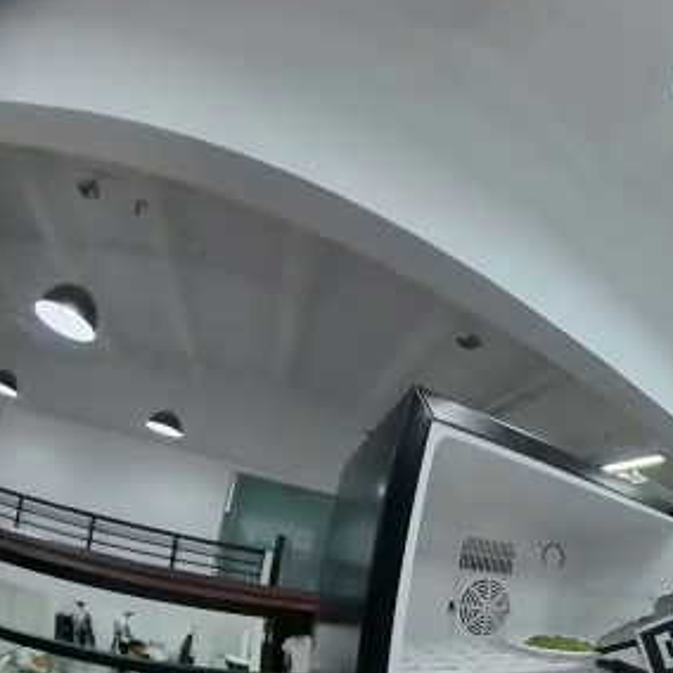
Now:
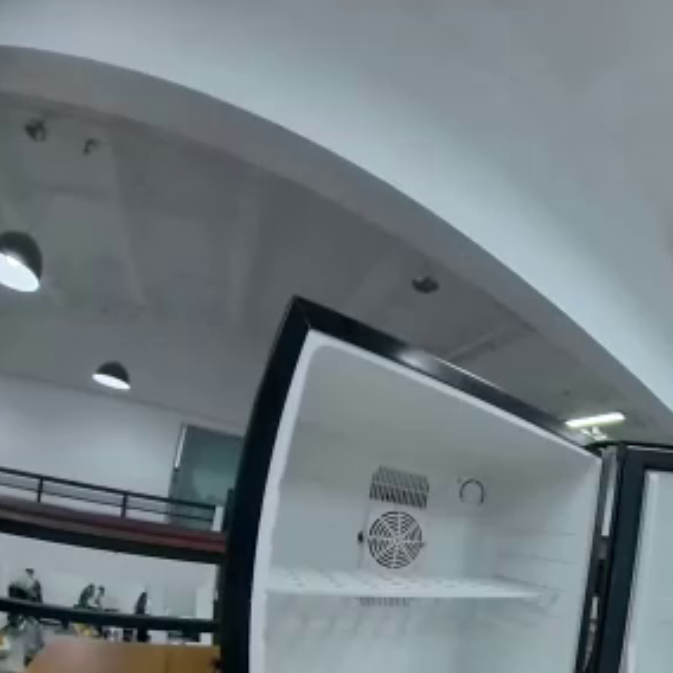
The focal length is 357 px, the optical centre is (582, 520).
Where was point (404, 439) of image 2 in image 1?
[495, 511]
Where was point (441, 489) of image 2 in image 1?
[525, 555]
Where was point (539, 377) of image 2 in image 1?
[579, 425]
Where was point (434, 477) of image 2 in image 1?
[519, 544]
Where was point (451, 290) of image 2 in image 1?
[494, 345]
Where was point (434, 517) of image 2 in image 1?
[519, 583]
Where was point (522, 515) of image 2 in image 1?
[603, 578]
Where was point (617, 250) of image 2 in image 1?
[652, 298]
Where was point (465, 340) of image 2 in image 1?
[507, 391]
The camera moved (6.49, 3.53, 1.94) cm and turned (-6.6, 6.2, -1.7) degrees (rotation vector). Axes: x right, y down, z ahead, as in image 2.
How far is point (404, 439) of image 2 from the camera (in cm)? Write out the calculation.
Same point in image 1: (495, 511)
Lens distortion: too large to triangulate
Depth ≈ 42.6 cm
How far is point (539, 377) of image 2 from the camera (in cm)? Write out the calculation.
Same point in image 1: (579, 425)
Lens distortion: small
Without the rotation = (579, 425) rotated by (6.6, -6.2, 1.7) degrees = (543, 378)
Parallax in x = 543 − 539 = 4 px, too small to triangulate
Depth ≈ 382.0 cm
